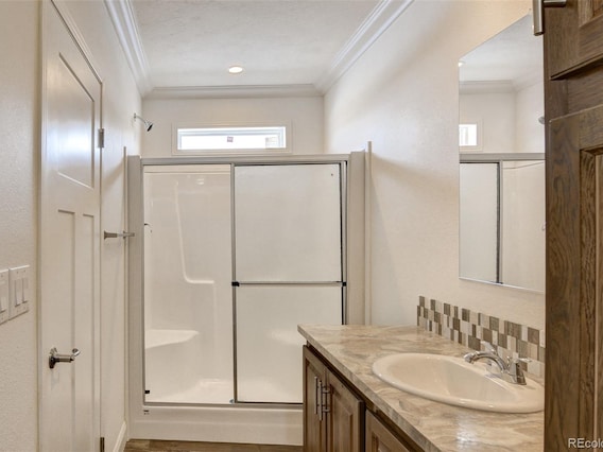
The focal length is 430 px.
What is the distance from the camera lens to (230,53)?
3.09 meters

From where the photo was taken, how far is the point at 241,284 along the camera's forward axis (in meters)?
2.85

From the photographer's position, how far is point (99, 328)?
80.6 inches

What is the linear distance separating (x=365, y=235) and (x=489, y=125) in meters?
1.27

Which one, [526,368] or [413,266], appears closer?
[526,368]

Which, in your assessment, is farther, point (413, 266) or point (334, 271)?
point (334, 271)

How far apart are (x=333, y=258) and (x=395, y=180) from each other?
0.71 m

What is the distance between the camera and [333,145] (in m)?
3.68

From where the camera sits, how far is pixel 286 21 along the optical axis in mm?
2652

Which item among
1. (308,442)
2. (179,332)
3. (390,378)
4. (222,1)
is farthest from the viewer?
(179,332)

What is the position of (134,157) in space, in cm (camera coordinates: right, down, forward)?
(-108, -44, 277)

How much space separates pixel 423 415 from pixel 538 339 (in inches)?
22.4

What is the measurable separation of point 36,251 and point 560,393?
1318 mm

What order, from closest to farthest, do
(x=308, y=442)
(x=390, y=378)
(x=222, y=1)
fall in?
1. (x=390, y=378)
2. (x=308, y=442)
3. (x=222, y=1)

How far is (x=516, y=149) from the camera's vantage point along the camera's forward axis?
1.49 m

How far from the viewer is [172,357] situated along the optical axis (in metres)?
3.59

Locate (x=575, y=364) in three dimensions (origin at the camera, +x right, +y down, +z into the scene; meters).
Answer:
(0.36, 0.18, 0.56)

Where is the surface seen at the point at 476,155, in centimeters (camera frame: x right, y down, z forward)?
(69, -28, 171)

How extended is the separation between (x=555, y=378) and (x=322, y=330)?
1464mm

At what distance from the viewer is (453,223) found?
74.6 inches

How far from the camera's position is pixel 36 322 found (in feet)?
4.08

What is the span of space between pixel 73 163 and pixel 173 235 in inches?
86.0
